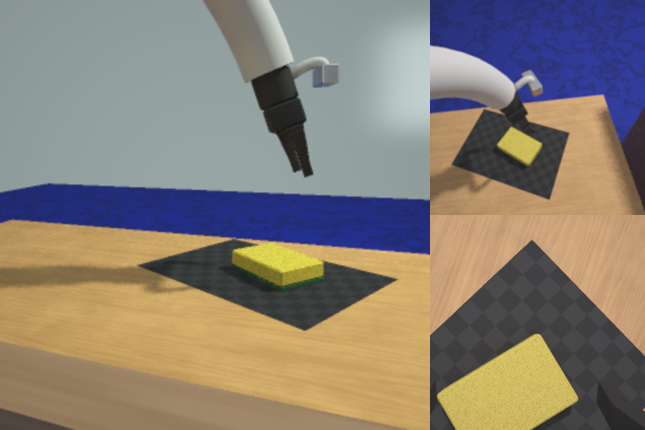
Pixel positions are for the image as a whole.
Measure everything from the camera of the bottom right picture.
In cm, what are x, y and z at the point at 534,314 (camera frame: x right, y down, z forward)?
(-0.3, -0.9, 25.5)

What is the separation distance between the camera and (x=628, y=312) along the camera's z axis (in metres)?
0.268

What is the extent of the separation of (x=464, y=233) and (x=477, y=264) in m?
0.037

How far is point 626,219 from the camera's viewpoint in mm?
272

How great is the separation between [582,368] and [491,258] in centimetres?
15.3

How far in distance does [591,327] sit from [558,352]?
0.146ft

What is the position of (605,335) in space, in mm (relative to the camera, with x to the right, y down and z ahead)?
(73, 14, 264)

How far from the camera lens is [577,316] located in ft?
0.856

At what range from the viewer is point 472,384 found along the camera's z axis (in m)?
0.217

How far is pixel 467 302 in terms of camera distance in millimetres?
247

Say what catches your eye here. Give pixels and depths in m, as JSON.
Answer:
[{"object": "sponge", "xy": [509, 390], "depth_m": 0.221}]

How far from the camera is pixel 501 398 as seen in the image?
0.220 metres

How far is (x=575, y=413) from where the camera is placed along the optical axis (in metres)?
0.256

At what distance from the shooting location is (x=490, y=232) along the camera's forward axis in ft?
0.831
